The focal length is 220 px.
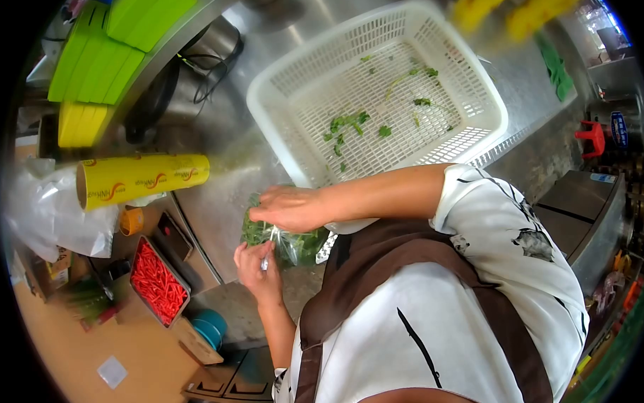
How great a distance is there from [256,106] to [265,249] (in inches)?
10.16

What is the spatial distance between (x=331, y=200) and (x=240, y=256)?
195 millimetres

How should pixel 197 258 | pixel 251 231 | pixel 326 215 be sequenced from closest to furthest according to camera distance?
pixel 326 215, pixel 251 231, pixel 197 258

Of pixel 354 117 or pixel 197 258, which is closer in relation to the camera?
pixel 354 117

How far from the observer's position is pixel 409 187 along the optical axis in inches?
10.66

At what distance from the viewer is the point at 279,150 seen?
0.372 meters

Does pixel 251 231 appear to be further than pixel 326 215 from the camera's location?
Yes

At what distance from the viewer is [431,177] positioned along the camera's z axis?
26.3 cm

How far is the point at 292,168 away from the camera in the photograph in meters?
0.377

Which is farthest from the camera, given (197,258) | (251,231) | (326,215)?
(197,258)

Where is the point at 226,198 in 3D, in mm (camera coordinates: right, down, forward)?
(-257, -8, 548)

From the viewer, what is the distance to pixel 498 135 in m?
0.312

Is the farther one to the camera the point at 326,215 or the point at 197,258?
the point at 197,258

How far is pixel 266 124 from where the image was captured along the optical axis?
0.366 metres

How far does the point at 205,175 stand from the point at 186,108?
0.629ft

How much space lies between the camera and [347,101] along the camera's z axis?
1.508 ft

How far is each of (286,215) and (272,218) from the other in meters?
0.023

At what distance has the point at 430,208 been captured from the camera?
0.262 metres

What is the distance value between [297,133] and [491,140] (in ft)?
1.374

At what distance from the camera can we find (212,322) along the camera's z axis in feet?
4.670

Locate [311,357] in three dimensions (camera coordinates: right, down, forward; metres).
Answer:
(-0.014, 0.167, 0.191)

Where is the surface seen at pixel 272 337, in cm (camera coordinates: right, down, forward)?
(-9.6, 25.8, 35.0)

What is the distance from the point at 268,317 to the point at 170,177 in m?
0.354
